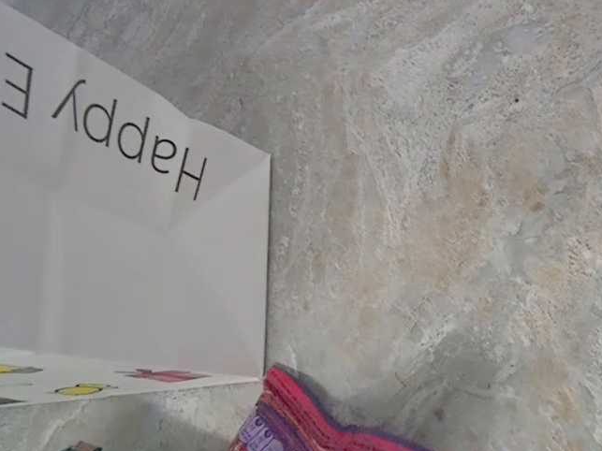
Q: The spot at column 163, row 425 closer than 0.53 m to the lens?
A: Yes.
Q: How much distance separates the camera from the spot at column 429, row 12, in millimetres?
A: It's about 318 mm away.
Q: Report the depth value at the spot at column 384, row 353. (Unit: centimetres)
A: The spot at column 384, row 353 sits about 28.8 cm away.
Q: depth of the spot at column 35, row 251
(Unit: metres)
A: I'd say 0.254 m.
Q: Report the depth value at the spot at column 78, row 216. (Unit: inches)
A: Close to 10.5 in.
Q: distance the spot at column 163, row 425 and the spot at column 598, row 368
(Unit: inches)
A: It's about 9.1 in.
